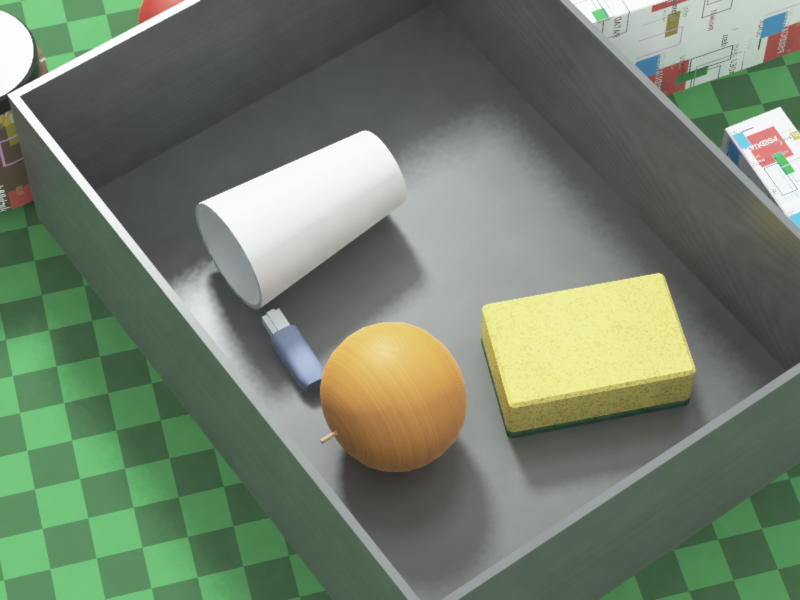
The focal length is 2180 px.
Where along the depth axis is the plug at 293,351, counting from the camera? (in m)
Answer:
1.26 meters.
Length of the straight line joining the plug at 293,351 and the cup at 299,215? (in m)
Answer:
0.08 meters.
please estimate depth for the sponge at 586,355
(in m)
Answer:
1.23 meters.
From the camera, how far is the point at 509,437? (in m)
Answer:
1.24 meters.
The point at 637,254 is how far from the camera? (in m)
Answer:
1.31 meters.
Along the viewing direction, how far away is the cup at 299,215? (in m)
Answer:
1.25 meters.
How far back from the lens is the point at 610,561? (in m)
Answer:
1.16 meters.
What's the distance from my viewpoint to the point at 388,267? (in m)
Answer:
1.31 meters.
